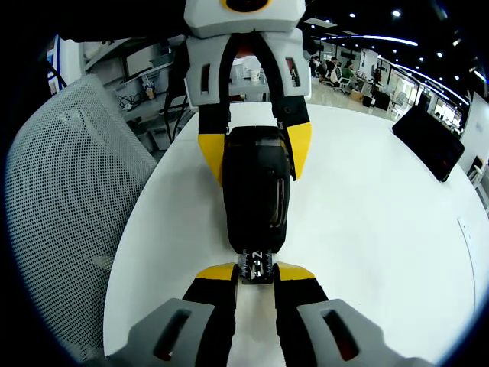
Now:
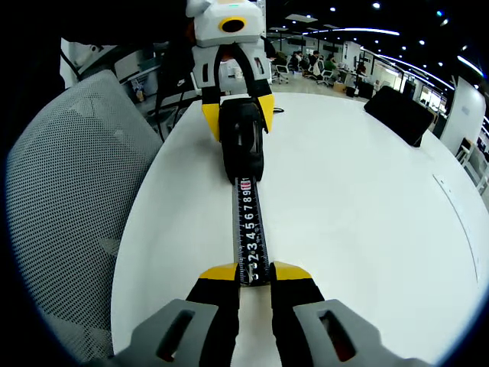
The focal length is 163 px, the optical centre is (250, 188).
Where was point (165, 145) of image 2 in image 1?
[159, 167]
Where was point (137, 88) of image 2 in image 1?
[147, 85]
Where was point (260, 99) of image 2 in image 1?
[290, 130]
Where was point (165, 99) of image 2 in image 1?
[174, 99]
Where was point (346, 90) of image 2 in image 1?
[363, 99]
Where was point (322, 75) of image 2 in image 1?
[339, 82]
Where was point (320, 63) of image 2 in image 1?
[338, 70]
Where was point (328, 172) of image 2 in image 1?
[362, 235]
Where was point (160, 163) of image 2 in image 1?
[149, 197]
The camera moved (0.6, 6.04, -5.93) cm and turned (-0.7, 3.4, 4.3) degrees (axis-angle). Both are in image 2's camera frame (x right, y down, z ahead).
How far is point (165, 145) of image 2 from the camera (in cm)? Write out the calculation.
Match in image 1: (159, 167)
Lens distortion: too large to triangulate
Depth by eye ~ 26.8 cm
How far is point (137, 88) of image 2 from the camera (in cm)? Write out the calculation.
Match in image 1: (147, 85)
Lens distortion: too large to triangulate
Depth by eye ~ 85.7 cm
